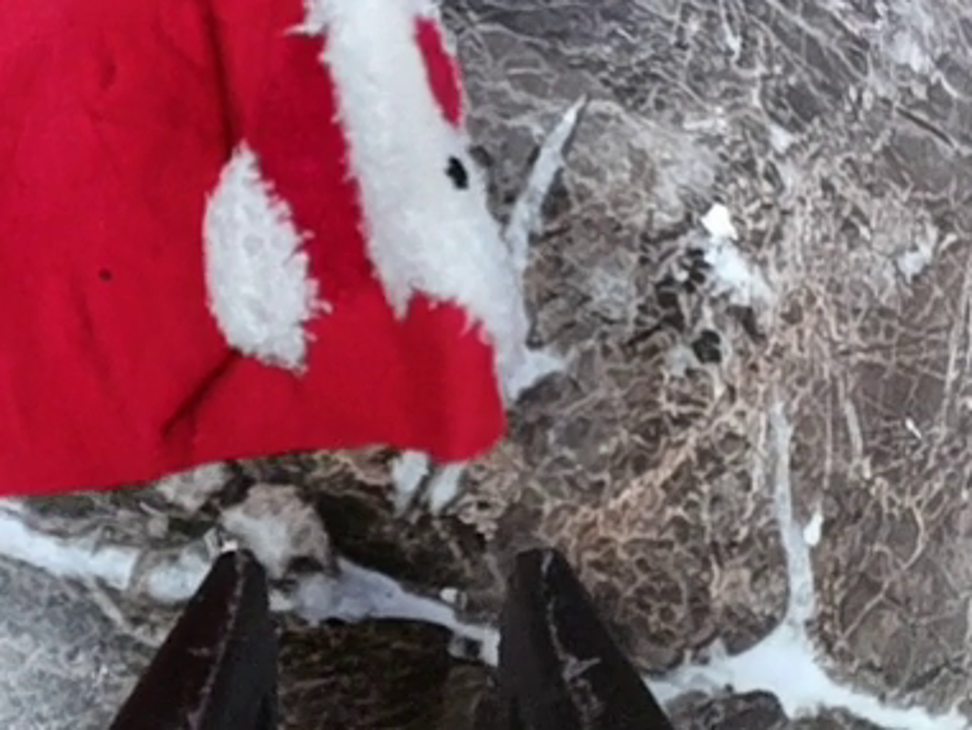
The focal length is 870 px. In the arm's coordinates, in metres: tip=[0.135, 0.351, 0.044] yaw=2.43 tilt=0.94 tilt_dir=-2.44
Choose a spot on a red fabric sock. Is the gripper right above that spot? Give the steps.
Red fabric sock: at (141, 218)
Going straight down, the gripper lands at: (335, 559)
Offset right in the image ≈ -0.029 m
Offset up in the image ≈ 0.045 m
Image right, in the arm's axes = (cos(yaw), sin(yaw)) = (cos(2.43), sin(2.43)) = (-0.757, 0.653)
Image up, in the arm's axes = (-sin(yaw), cos(yaw)) = (-0.653, -0.757)
Move = offset right × image right + offset up × image up = -0.029 × (-0.757, 0.653) + 0.045 × (-0.653, -0.757) = (-0.007, -0.053) m
Goal = tip + move = (0.135, 0.351) + (-0.007, -0.053) = (0.128, 0.298) m
Distance to move = √((-0.007)² + (-0.053)²) = 0.053 m
Lined up (within 0.02 m)? 0.053 ≥ 0.02, so no
